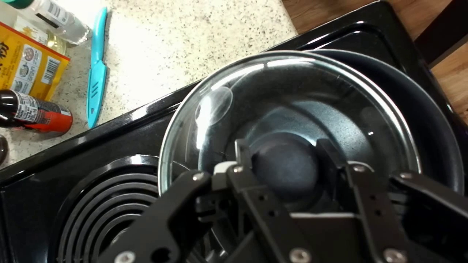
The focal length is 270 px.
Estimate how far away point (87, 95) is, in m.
0.41
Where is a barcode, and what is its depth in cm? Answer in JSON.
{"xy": [52, 62], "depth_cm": 41.6}
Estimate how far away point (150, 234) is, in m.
0.09
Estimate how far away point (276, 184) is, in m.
0.16
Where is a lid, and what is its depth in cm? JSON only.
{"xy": [286, 99], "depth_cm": 20.0}
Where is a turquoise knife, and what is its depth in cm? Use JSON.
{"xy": [98, 71], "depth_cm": 41.5}
